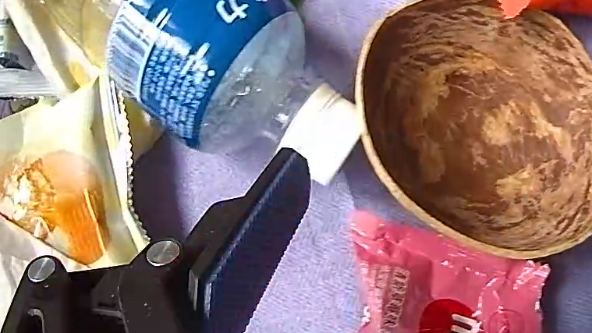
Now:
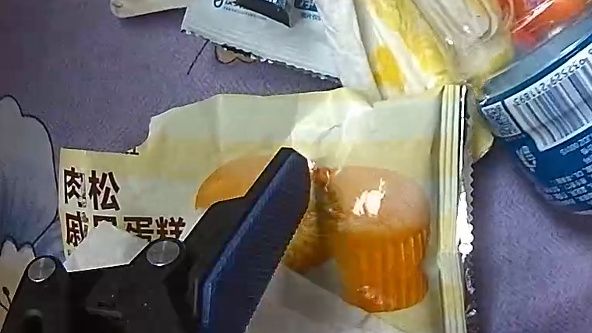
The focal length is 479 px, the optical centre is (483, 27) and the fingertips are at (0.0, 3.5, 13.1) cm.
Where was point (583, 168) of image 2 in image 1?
[160, 106]
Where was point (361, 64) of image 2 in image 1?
[56, 77]
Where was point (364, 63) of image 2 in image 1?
[57, 76]
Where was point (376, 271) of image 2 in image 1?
[76, 230]
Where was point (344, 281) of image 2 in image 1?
[66, 243]
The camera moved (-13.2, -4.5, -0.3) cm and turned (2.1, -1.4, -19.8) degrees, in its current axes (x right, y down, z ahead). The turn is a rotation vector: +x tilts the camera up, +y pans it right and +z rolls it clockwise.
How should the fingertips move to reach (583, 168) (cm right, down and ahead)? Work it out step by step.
Same point in image 1: (160, 106)
Lens distortion: too large to triangulate
Estimated depth: about 13.2 cm
Right of the camera: about 2.9 cm
Down from the camera: about 4.1 cm
From the fingertips = (right, down, depth) - fingertips = (2.9, 4.1, 13.2) - (0.0, 3.5, 13.1) = (2.9, 0.6, 0.1) cm
Between the fingers? maybe
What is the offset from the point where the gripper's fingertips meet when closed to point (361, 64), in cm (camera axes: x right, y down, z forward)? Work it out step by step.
Same point in image 1: (56, 77)
Lens distortion: too large to triangulate
Estimated depth: about 14.3 cm
Right of the camera = (x - centre x) * depth / focal length = (361 - 483) * 14.3 / 479 = -3.6 cm
Down from the camera = (y - centre y) * depth / focal length = (64 - 27) * 14.3 / 479 = 1.1 cm
From the fingertips = (right, down, depth) - fingertips = (-3.6, 1.1, 14.3) - (0.0, 3.5, 13.1) = (-3.6, -2.4, 1.2) cm
Between the fingers? no
